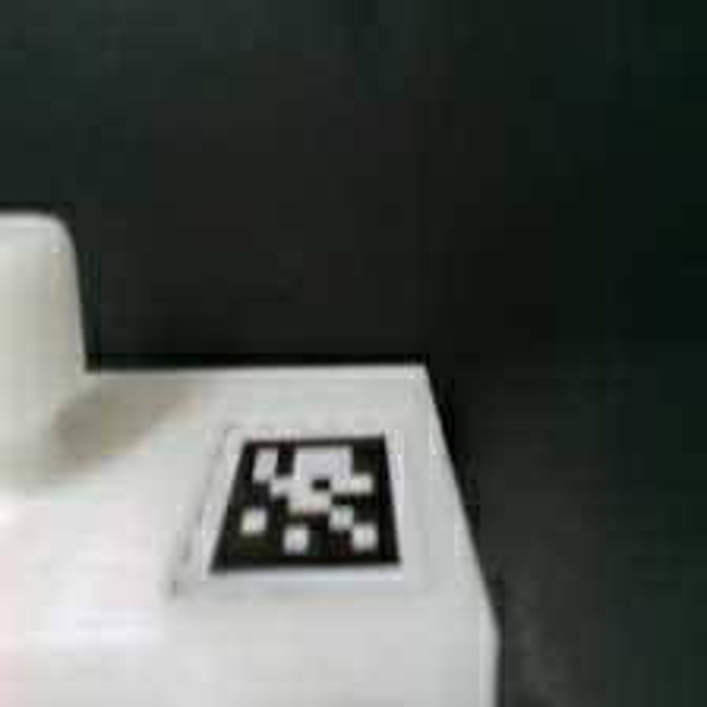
* **lens-to-spot at pixel x=661, y=617 distance:** 10 cm
* **line length the spot at pixel x=345, y=377 to the spot at pixel x=661, y=617:** 7 cm
* **the spot at pixel x=298, y=178 distance to camera:** 9 cm
* **the spot at pixel x=55, y=149 to the spot at pixel x=569, y=339 dist:** 10 cm
* **lens-to-spot at pixel x=345, y=377 distance:** 9 cm
* **camera-to-spot at pixel x=55, y=149 distance:** 9 cm
